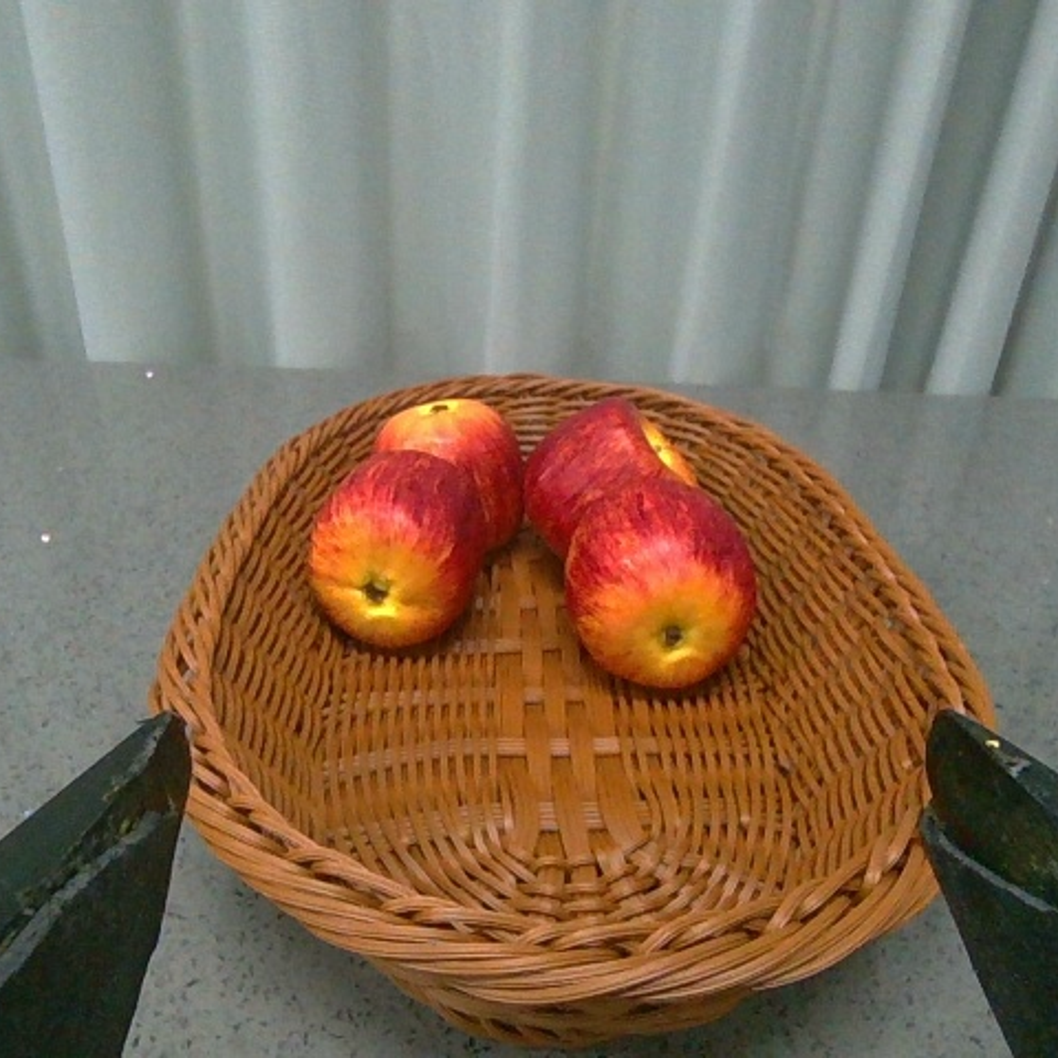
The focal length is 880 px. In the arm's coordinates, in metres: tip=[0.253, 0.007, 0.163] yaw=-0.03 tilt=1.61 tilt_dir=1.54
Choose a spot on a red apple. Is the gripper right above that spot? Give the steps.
Red apple: at (461, 430)
Spot straight below the gripper: below the picture
Gap right in the picture ≈ -0.006 m
Gap up in the picture ≈ 0.263 m
Picture right, in the arm's axes = (cos(yaw), sin(yaw)) = (cos(-0.03), sin(-0.03)) = (1.000, -0.030)
Picture up, in the arm's axes = (-sin(yaw), cos(yaw)) = (0.030, 1.000)
Move = gap right · picture right + gap up · picture up = -0.006 · (1.000, -0.030) + 0.263 · (0.030, 1.000) = (0.002, 0.263) m
Target = tip + move = (0.253, 0.007) + (0.002, 0.263) = (0.255, 0.270) m
Length of the move = √(0.002² + 0.263²) = 0.263 m
Lined up (within 0.02 m)? 0.263 ≥ 0.02, so no
